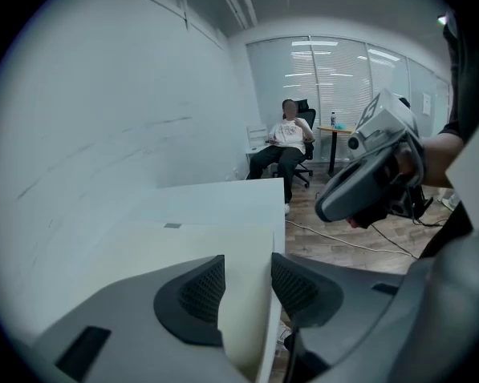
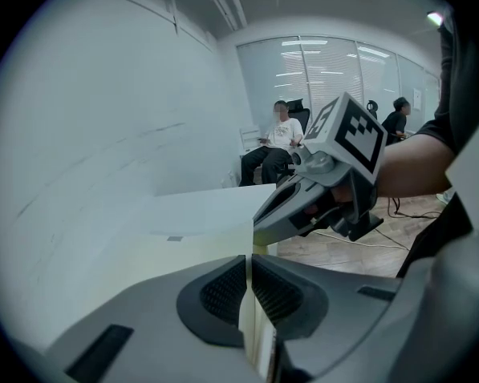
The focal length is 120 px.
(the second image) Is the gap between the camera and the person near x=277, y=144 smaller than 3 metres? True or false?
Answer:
True
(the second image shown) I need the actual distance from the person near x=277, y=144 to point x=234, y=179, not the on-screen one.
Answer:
Roughly 0.74 metres.
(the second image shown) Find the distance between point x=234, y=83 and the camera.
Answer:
Close to 1.74 metres.
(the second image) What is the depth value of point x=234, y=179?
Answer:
Depth: 1.74 metres.
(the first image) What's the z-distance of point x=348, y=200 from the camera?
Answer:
It's roughly 0.09 metres from the lens.
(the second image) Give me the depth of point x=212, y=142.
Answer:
I'd estimate 1.20 metres.
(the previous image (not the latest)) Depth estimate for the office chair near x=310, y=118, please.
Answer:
Roughly 1.33 metres from the viewpoint.
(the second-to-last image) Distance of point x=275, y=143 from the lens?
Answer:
1.46 metres, roughly.
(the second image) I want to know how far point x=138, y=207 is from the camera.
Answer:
I'd say 0.48 metres.
